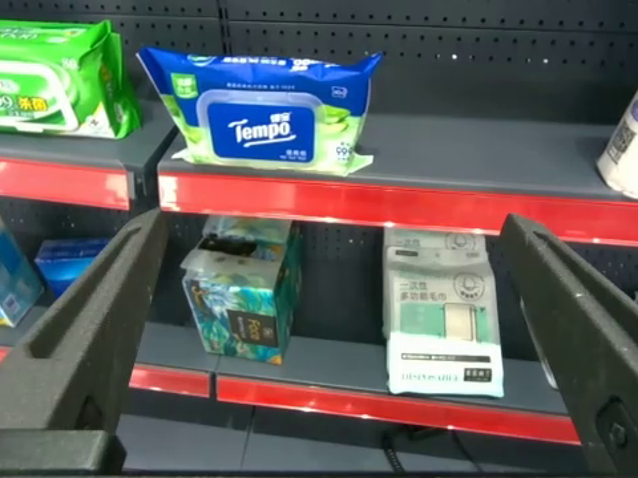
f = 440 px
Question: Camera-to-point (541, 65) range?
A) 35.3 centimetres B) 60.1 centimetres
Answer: B) 60.1 centimetres

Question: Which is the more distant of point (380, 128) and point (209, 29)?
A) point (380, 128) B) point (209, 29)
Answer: B) point (209, 29)

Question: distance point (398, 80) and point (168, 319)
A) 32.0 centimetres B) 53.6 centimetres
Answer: B) 53.6 centimetres

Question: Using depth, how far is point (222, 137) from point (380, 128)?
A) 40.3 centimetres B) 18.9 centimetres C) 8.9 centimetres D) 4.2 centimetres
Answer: B) 18.9 centimetres

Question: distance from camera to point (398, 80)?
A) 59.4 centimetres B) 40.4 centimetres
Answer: A) 59.4 centimetres

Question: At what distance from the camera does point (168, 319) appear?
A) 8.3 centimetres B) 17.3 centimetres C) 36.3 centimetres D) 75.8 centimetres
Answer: D) 75.8 centimetres

